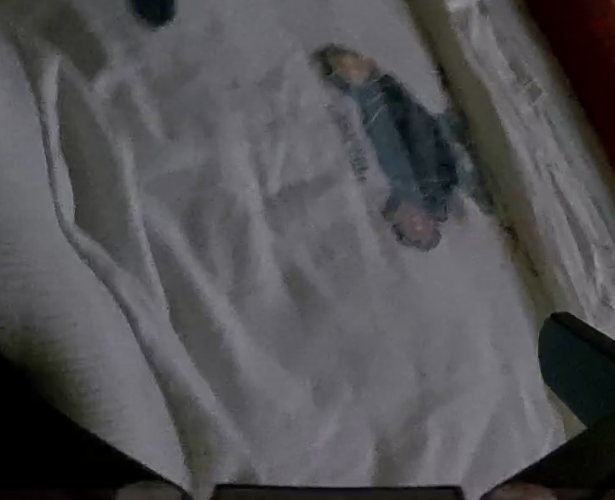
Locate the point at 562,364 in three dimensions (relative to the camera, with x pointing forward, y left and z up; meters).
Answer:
(0.123, -0.052, -0.025)

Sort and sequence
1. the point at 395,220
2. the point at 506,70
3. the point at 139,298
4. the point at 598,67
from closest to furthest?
1. the point at 139,298
2. the point at 395,220
3. the point at 506,70
4. the point at 598,67

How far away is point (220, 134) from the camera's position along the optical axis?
20.6 centimetres

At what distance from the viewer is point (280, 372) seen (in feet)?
0.618

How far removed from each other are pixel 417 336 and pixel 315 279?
55 millimetres

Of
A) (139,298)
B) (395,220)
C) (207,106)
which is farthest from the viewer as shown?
(395,220)

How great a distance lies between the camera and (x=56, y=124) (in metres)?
0.159

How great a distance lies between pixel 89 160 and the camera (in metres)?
0.164

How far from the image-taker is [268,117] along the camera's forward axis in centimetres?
22.8

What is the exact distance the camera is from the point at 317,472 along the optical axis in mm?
183

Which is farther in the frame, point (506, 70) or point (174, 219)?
point (506, 70)

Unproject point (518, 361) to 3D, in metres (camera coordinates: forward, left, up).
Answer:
(0.298, -0.102, -0.057)

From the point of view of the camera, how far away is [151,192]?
0.580 ft

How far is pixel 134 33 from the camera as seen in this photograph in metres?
0.192

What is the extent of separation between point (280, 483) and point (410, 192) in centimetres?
15.3

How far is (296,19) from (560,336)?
0.647ft

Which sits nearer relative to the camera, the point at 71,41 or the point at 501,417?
the point at 71,41

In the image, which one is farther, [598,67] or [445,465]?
[598,67]

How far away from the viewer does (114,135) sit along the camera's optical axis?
173mm

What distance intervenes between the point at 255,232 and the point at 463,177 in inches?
6.58

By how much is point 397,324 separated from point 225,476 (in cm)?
10.1

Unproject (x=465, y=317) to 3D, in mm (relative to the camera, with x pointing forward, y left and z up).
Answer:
(277, -70, -31)

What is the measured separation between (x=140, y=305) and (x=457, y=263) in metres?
0.171
